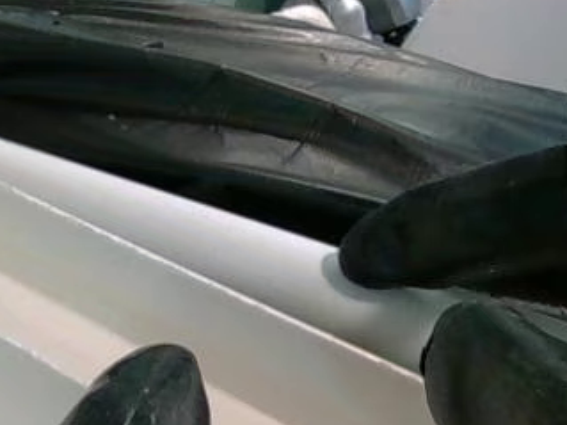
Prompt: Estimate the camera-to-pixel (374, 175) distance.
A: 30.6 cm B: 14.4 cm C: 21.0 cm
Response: A

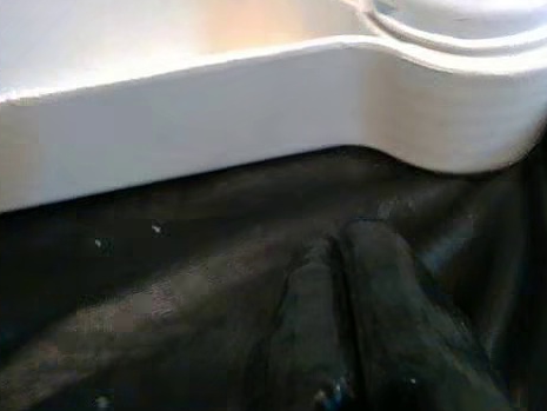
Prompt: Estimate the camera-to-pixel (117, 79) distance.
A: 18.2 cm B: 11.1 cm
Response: B

